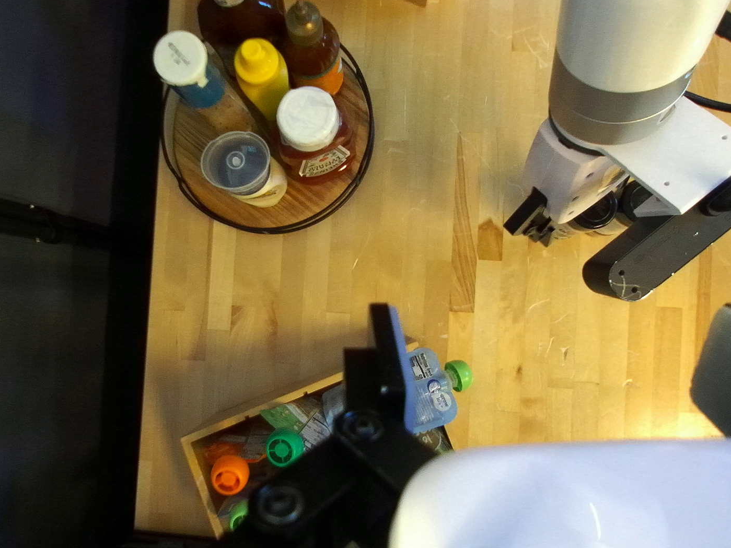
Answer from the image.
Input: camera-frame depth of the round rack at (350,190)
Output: 626 millimeters.
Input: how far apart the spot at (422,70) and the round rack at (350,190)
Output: 168 millimeters.
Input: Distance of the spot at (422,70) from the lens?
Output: 653 millimeters.
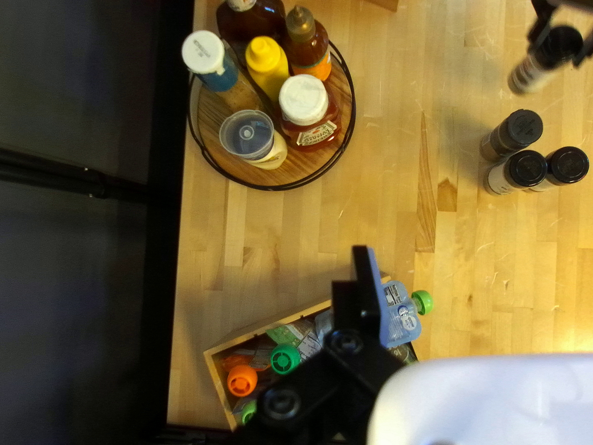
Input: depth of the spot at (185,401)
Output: 656 millimeters.
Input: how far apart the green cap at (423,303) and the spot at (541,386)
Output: 508 millimeters.
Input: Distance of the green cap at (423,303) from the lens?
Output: 559 millimeters.
